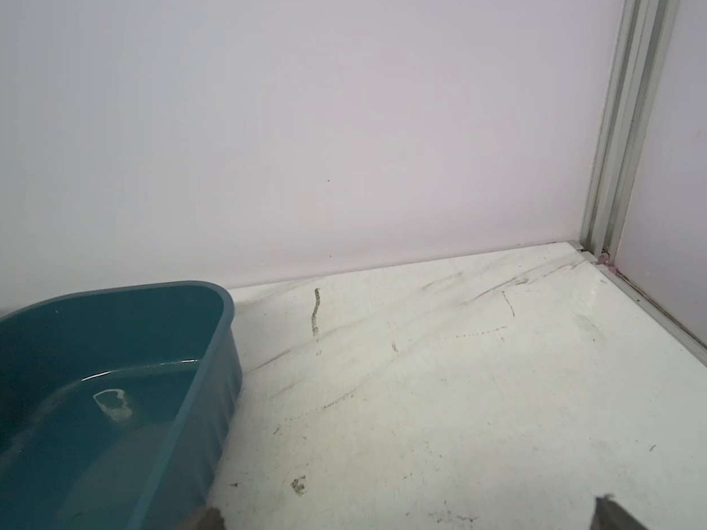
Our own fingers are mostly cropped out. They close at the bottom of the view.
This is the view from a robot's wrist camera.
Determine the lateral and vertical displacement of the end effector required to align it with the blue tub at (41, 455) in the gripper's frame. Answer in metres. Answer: Left: 0.221m, then down: 0.099m
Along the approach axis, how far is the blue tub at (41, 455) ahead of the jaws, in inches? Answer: 4.5in
